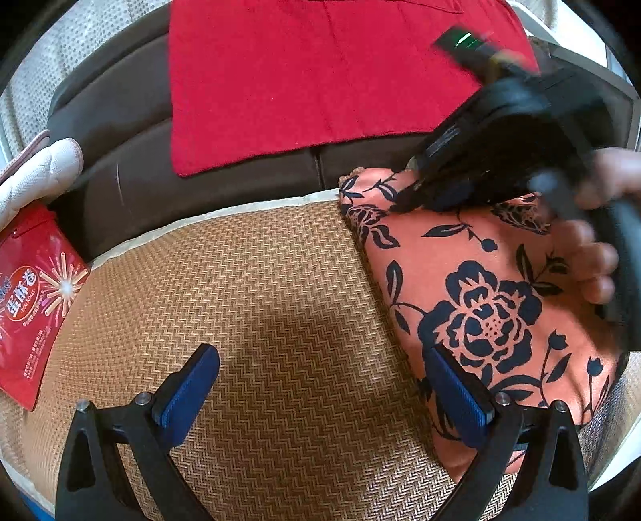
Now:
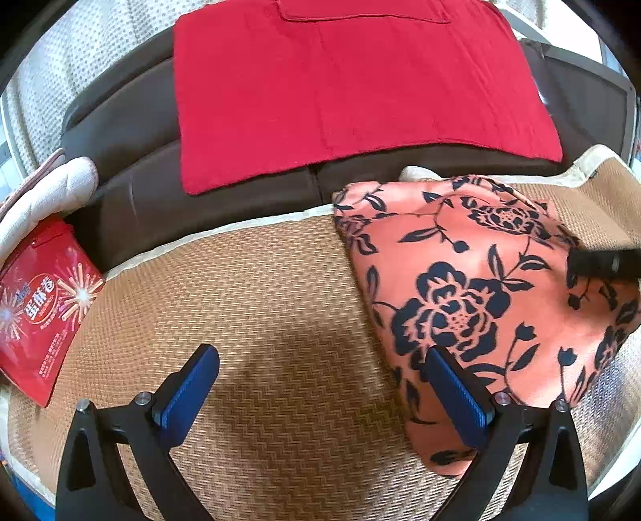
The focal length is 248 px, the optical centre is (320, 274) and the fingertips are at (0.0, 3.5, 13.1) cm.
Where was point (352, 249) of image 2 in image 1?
[365, 241]
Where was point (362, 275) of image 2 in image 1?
[380, 270]
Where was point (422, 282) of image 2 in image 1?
[452, 283]
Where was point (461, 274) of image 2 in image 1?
[491, 275]
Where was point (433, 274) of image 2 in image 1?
[464, 274]
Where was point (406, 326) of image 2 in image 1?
[437, 332]
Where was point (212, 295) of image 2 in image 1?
[205, 289]
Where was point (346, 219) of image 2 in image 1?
[356, 207]
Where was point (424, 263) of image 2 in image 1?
[453, 262]
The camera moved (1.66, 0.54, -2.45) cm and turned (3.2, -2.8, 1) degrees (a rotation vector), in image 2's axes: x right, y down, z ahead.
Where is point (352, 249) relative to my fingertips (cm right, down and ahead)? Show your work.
In image 1: (365, 241)
Lens distortion: small
Corrected for the turn = (365, 241) rotated by (-3.2, 2.8, -1) degrees = (377, 254)
Shift in x = 377 - 352 = 25 px
Pixels from centre = 377 - 320 = 57 px
Depth = (focal length * move right - pixels from centre * move ahead) / shift = (248 * 1.66 - 57 * (-2.45)) / 25 = (411.68 - (-139.65)) / 25 = 551.33 / 25 = 22.1 cm
Right of the camera = (x - centre x) * depth / focal length = (352 - 320) * 22.1 / 248 = 2.9 cm
Down from the camera = (y - centre y) * depth / focal length = (249 - 274) * 22.1 / 248 = -2.2 cm
Offset = (right, down, depth) - fingertips = (2.9, -2.2, 22.1) - (0.0, 3.5, 13.1) = (2.9, -5.7, 9.0) cm
If I closed now, would that point be between the fingertips? no
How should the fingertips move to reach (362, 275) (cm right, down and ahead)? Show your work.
In image 1: (380, 270)
Lens distortion: small
Corrected for the turn = (380, 270) rotated by (-3.2, 2.8, -1) degrees = (393, 283)
Shift in x = 393 - 362 = 31 px
Pixels from centre = 393 - 320 = 73 px
Depth = (focal length * move right - pixels from centre * move ahead) / shift = (248 * 1.66 - 73 * (-2.45)) / 31 = (411.68 - (-178.85)) / 31 = 590.53 / 31 = 19.0 cm
Right of the camera = (x - centre x) * depth / focal length = (362 - 320) * 19.0 / 248 = 3.2 cm
Down from the camera = (y - centre y) * depth / focal length = (275 - 274) * 19.0 / 248 = 0.1 cm
Offset = (right, down, depth) - fingertips = (3.2, 0.1, 19.0) - (0.0, 3.5, 13.1) = (3.2, -3.4, 5.9) cm
If I closed now, would that point be between the fingertips? no
